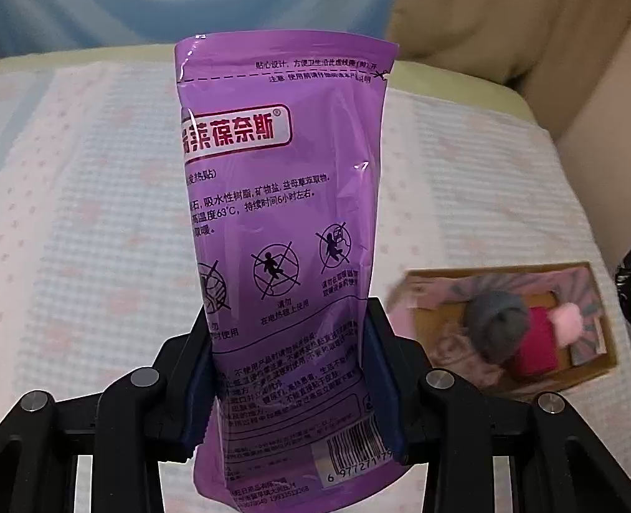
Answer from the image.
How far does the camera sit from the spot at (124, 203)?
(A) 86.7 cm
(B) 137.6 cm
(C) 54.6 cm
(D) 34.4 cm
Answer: C
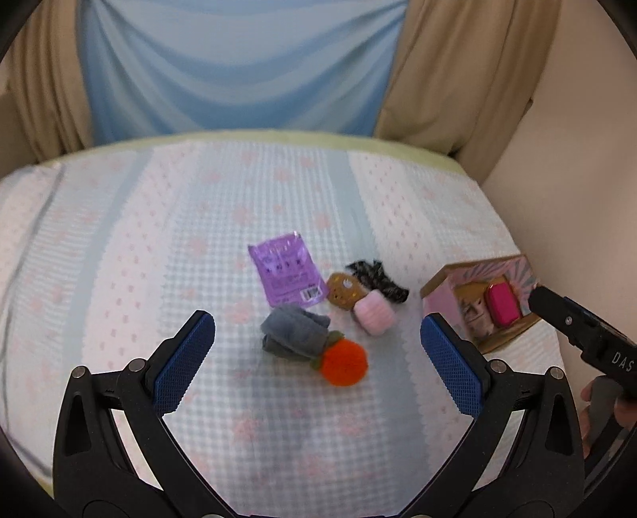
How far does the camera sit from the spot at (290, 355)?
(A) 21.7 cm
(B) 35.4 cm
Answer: B
